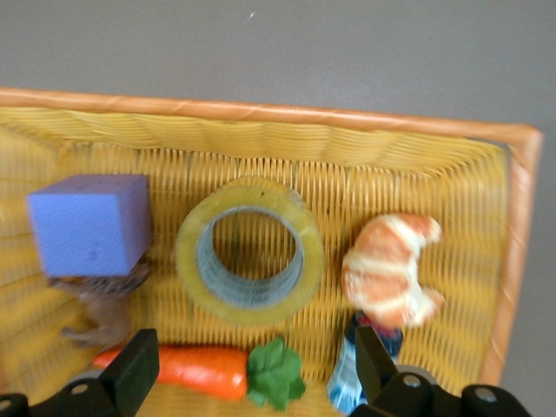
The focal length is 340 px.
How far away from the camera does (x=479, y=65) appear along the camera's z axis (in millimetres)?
269

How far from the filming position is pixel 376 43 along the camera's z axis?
267 millimetres

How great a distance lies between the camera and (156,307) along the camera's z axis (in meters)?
0.311

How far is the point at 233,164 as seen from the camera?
0.281 m

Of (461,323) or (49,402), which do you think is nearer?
(49,402)

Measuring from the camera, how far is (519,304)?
311mm

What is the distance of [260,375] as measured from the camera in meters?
0.296

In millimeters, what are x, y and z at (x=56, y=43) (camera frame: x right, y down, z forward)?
(-181, -134, 268)

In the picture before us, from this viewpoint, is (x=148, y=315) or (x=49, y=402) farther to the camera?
(x=148, y=315)

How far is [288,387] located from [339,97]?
25.5cm

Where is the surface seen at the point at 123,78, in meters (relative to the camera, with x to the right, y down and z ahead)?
(-0.128, -0.108, 0.274)

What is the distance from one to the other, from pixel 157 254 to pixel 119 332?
0.074 m

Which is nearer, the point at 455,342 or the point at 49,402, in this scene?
the point at 49,402

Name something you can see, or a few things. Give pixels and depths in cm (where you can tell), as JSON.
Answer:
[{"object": "can", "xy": [352, 378]}, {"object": "croissant toy", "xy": [388, 270], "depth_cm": 25.4}, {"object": "tray", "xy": [261, 130], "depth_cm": 22.8}, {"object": "cube", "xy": [90, 223], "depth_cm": 22.6}, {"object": "carrot", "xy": [195, 367], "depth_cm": 29.8}, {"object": "tape", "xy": [250, 252], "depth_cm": 30.1}]

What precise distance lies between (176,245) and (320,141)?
12.8 cm

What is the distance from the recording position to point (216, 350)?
0.307m

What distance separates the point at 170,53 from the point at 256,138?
0.352 feet

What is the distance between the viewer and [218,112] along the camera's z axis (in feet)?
0.687
